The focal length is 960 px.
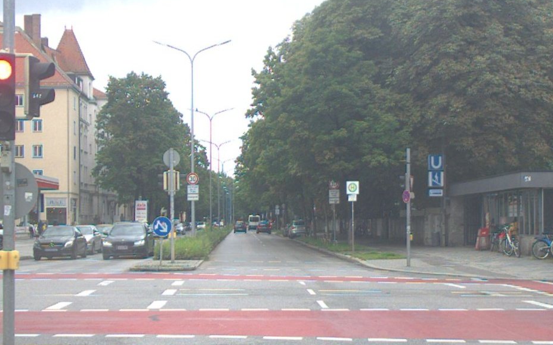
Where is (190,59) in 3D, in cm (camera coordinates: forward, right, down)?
(5112, -452, -567)

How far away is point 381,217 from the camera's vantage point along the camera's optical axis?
236 ft

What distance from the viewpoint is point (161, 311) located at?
16.1 metres

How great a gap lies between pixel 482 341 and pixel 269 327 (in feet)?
10.5

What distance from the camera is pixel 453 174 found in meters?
50.8

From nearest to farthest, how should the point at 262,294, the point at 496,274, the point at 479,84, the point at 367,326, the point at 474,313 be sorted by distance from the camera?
1. the point at 367,326
2. the point at 474,313
3. the point at 262,294
4. the point at 496,274
5. the point at 479,84

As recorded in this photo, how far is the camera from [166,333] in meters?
13.1

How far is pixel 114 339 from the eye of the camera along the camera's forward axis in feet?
40.1

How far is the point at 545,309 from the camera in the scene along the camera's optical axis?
1674 centimetres

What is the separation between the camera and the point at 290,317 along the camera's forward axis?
15270 millimetres

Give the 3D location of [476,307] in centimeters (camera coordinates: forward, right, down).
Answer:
(1719, 359, 231)

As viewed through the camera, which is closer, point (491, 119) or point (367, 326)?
point (367, 326)

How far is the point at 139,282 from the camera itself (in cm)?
2387

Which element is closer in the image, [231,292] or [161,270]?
[231,292]

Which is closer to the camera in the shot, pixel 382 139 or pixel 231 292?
pixel 231 292

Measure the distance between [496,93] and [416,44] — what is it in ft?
19.6

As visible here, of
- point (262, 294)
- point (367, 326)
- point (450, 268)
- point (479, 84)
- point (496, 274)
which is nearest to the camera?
point (367, 326)

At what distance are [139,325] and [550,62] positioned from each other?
3817 centimetres

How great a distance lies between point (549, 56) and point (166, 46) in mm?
19611

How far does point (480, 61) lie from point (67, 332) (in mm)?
35887

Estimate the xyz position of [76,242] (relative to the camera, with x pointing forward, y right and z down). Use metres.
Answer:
(40.64, -8.50, 2.85)

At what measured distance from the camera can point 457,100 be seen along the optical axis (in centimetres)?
4695

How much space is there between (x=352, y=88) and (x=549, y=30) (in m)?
10.6
